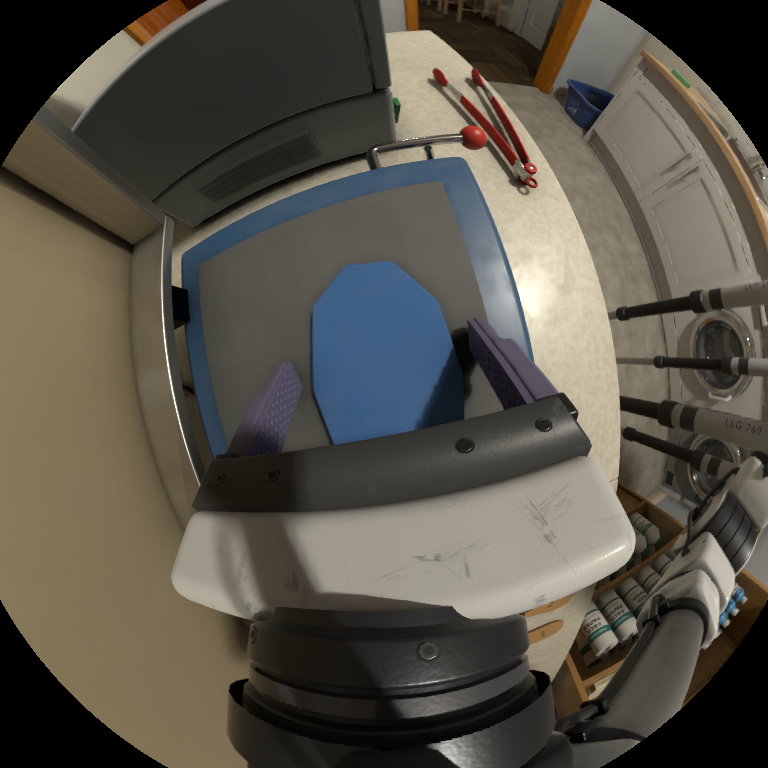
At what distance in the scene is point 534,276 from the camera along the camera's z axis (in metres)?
0.238

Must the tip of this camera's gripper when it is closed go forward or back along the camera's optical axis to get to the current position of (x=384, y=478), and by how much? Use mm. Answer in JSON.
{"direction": "back", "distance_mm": 95}

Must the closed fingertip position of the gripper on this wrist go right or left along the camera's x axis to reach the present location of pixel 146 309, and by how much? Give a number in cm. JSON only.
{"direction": "left", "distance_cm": 15.0}

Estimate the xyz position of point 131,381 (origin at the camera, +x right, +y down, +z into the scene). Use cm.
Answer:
(-16.0, -0.2, 11.5)

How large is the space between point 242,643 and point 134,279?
0.283 metres

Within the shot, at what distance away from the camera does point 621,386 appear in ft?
3.303

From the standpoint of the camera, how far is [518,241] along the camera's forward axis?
23.6cm

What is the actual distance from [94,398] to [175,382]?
0.179 feet

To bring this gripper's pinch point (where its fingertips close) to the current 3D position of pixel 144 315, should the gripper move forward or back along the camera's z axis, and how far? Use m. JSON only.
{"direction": "back", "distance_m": 0.034}

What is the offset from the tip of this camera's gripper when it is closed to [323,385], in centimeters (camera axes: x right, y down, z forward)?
(-3.3, 1.8, 0.3)

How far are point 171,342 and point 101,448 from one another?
0.078m

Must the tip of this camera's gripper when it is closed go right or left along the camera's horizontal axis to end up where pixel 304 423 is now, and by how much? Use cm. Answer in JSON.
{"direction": "left", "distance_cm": 4.9}

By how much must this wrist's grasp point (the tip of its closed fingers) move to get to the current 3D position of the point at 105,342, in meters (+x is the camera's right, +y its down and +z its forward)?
(-0.161, -0.007, -0.059)

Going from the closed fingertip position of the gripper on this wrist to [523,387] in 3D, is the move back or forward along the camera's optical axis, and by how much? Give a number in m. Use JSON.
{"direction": "back", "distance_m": 0.065}

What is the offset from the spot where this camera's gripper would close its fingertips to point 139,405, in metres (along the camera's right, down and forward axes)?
(-0.155, 0.031, -0.033)

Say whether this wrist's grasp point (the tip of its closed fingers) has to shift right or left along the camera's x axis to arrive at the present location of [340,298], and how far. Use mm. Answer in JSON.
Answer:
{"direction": "left", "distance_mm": 23}

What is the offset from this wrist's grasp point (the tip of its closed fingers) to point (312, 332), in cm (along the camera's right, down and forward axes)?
(-4.0, -1.4, 0.1)

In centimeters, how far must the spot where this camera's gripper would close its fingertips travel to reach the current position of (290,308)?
6.7

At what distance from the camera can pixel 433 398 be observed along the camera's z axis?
0.149 m

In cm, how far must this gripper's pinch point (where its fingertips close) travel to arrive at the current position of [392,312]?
2.5
